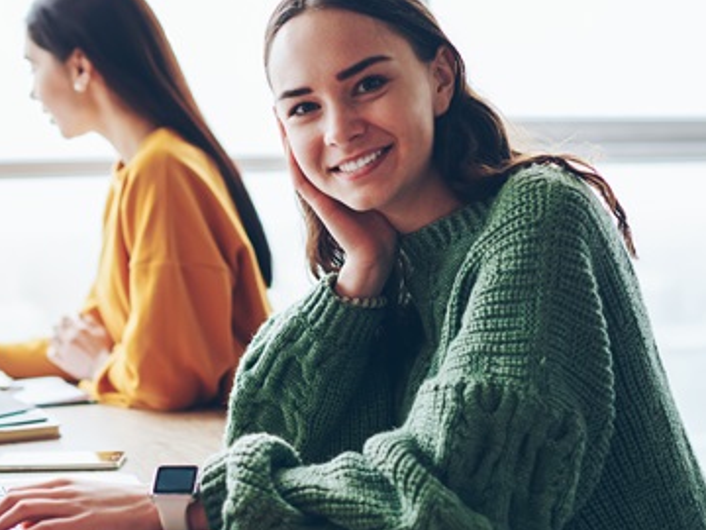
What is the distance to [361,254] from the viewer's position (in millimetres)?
1371

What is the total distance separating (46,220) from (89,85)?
2.16 feet

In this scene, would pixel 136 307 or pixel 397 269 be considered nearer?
pixel 397 269

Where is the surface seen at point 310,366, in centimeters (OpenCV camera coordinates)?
(-5, 11, 133)

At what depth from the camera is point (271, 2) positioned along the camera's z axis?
299cm

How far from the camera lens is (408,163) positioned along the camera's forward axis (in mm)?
1347

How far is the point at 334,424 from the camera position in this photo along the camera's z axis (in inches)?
53.2

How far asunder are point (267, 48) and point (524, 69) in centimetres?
186

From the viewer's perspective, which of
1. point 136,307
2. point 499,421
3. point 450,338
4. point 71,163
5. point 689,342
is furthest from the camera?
point 689,342

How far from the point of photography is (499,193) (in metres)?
1.28

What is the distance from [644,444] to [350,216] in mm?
424

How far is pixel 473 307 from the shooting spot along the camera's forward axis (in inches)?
44.5

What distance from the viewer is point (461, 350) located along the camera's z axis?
3.60ft

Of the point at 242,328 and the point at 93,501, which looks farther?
the point at 242,328

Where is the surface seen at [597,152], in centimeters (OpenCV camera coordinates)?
(30, -14, 155)

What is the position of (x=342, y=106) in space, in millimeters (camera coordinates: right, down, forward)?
(-12, -167, 1319)

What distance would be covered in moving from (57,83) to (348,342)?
1.10 metres

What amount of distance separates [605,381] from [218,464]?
0.35 meters

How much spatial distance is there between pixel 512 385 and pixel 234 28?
6.72 ft

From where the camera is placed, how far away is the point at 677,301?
339 centimetres

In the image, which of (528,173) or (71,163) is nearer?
(528,173)

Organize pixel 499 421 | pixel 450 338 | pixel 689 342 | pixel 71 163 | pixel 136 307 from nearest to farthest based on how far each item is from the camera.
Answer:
pixel 499 421
pixel 450 338
pixel 136 307
pixel 71 163
pixel 689 342

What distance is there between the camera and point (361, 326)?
1.34m
